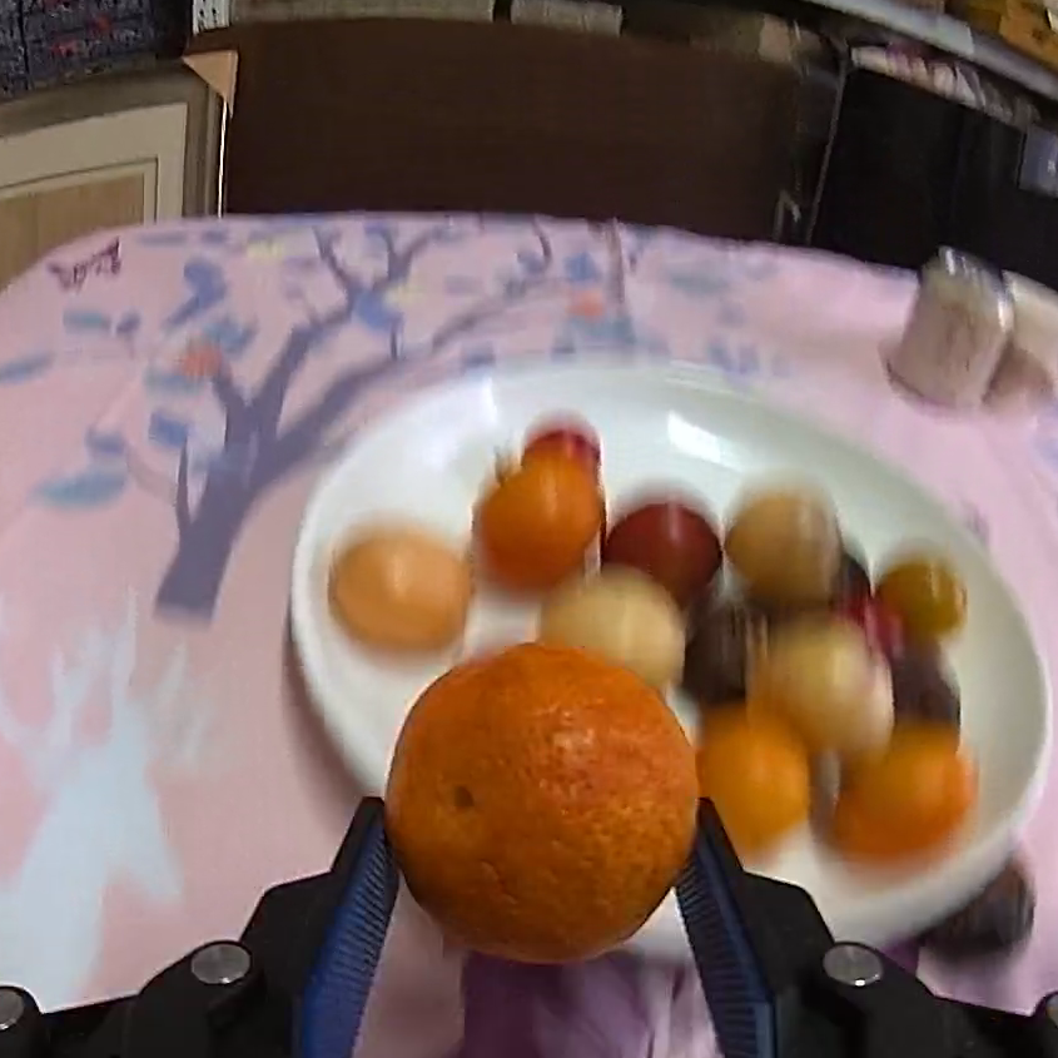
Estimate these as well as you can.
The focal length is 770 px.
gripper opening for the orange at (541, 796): 4.3 cm
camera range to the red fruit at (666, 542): 23.9 cm
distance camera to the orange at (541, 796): 9.4 cm
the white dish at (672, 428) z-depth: 32.5 cm
